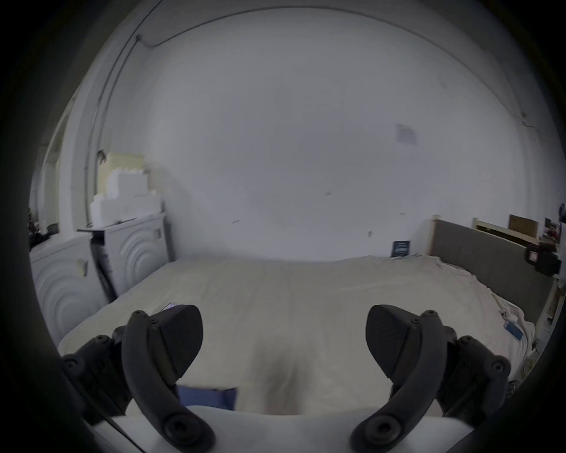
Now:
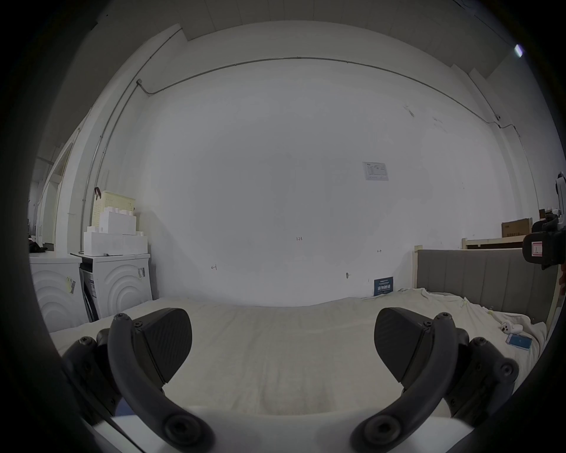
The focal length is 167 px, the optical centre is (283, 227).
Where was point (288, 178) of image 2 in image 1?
[317, 130]
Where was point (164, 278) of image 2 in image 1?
[180, 237]
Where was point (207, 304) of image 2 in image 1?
[231, 260]
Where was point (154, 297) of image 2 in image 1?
[171, 259]
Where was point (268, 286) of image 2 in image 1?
[293, 240]
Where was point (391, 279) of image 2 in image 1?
[408, 242]
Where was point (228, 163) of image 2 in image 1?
[250, 111]
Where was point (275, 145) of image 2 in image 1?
[303, 95]
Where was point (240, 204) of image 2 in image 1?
[265, 155]
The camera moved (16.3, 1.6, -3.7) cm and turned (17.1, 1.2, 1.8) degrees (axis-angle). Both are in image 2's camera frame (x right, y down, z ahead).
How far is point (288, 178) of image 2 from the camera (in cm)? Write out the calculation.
In image 1: (317, 130)
Lens distortion: too large to triangulate
Depth ≈ 120.7 cm
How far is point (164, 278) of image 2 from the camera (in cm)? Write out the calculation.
In image 1: (180, 237)
Lens distortion: too large to triangulate
Depth ≈ 117.9 cm
